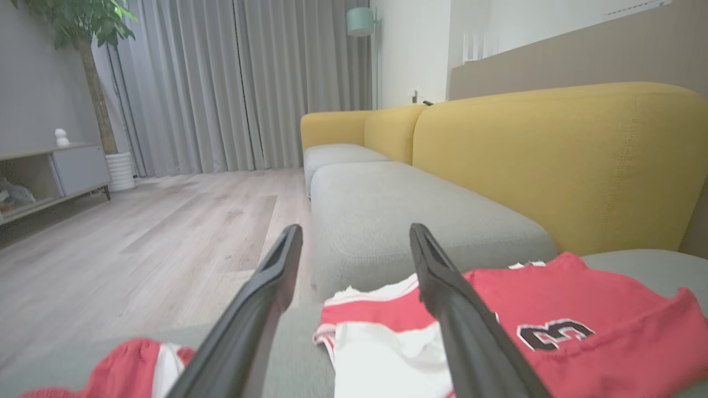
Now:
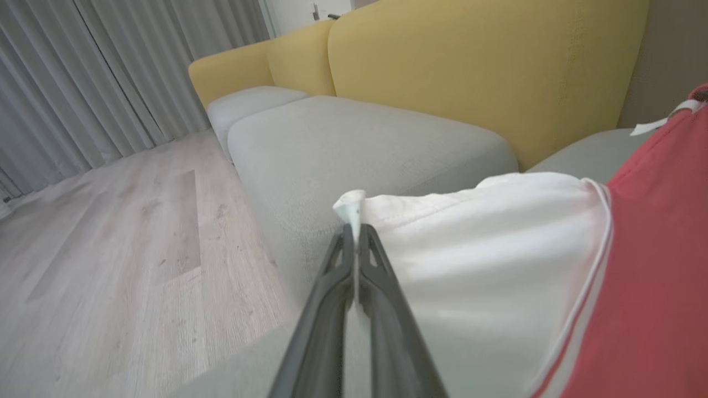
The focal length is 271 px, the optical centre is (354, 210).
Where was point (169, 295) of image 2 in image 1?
[224, 283]
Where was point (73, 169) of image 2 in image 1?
[189, 169]
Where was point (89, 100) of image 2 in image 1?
[222, 123]
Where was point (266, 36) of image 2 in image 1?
[370, 106]
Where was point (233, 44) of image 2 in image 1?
[341, 107]
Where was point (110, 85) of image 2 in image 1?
[241, 117]
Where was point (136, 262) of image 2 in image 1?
[209, 251]
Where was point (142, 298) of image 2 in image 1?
[204, 279]
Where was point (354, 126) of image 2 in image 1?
[415, 191]
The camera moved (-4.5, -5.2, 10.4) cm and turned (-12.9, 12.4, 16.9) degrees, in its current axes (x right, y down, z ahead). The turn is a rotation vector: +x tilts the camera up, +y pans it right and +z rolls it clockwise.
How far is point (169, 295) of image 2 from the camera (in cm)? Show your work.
Same point in image 1: (224, 283)
Lens distortion: small
Corrected for the turn = (224, 283) rotated by (12.9, -12.4, -16.9) degrees = (174, 272)
Shift in y = 272 − 295 = -23 px
Pixels from centre = 272 − 210 = 62 px
Depth = (focal length × move down − pixels from centre × move ahead) ÷ shift = (271 × (-5.2) − 62 × 10.4) ÷ (-23) = (-1409.2 − 644.8) ÷ (-23) = -2054 ÷ (-23) = 89.3 cm
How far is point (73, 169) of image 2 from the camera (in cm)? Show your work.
Same point in image 1: (189, 169)
Lens distortion: too large to triangulate
Estimated depth ≈ 254.4 cm
